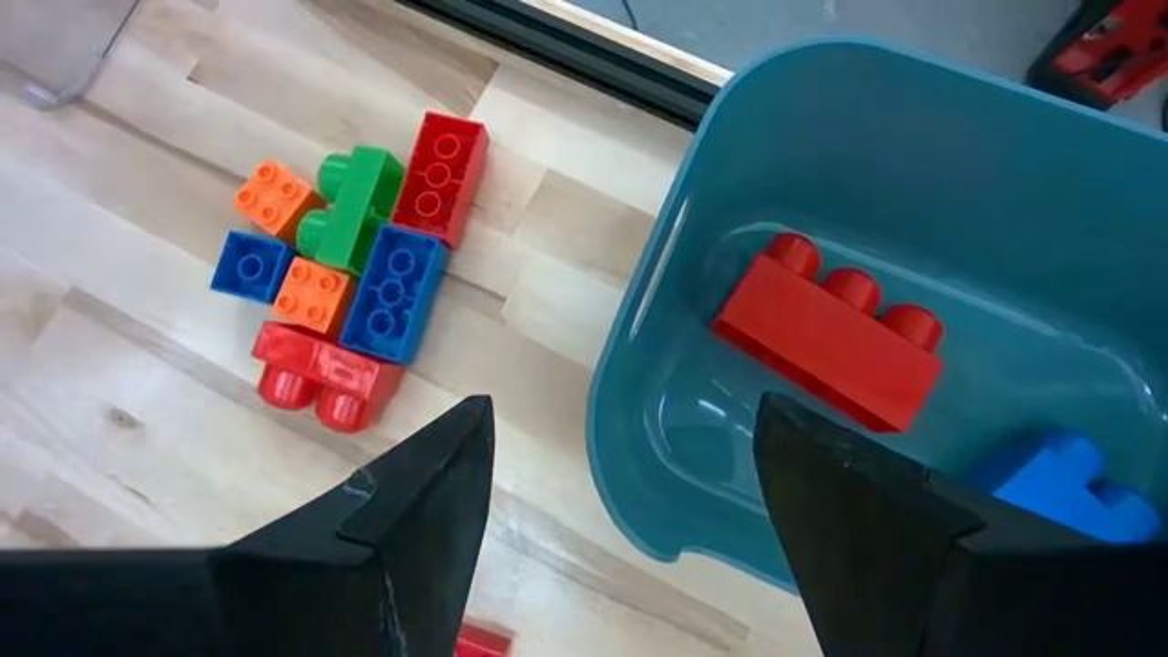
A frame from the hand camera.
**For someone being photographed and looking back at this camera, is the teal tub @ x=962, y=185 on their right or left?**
left

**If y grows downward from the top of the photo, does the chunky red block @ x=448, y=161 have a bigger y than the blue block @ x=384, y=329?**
no

